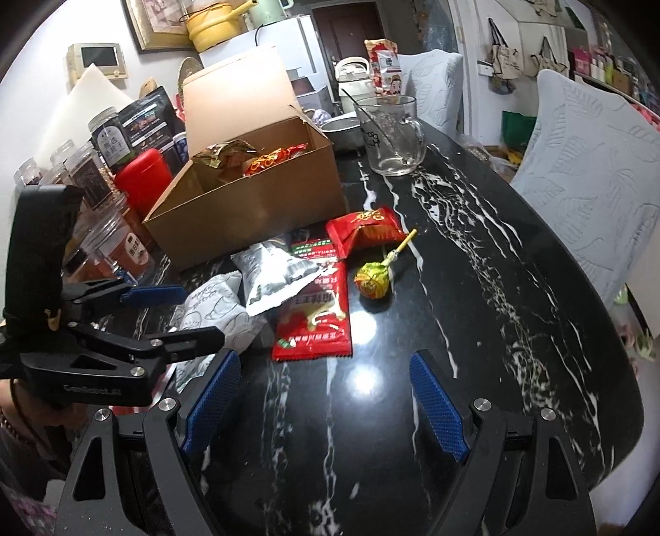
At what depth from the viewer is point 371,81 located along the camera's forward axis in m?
0.517

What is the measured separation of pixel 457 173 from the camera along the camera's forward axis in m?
0.311

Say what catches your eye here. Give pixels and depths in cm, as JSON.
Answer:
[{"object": "puffy red wrapper", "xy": [363, 231], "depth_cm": 22.6}, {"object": "lollipop", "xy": [373, 280], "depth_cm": 18.9}, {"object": "flat red sachet", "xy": [317, 313], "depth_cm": 19.9}]

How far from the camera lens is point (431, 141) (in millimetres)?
407

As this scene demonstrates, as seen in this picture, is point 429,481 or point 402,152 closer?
point 429,481

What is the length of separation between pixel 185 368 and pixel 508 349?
0.806 ft

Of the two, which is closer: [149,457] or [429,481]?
[149,457]

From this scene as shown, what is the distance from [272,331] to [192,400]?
133 millimetres

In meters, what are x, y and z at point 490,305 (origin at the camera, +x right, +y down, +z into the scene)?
(0.133, 0.020, 0.172)

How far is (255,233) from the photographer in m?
0.286

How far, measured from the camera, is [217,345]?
0.151m

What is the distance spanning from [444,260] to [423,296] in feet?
0.151

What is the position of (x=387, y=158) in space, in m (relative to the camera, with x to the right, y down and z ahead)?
(0.084, -0.167, 0.312)

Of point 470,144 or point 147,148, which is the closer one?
point 147,148

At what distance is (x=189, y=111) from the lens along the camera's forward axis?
0.389 m

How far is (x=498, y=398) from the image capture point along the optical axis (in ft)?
0.414

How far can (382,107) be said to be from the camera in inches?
9.94

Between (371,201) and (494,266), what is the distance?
16.8 centimetres
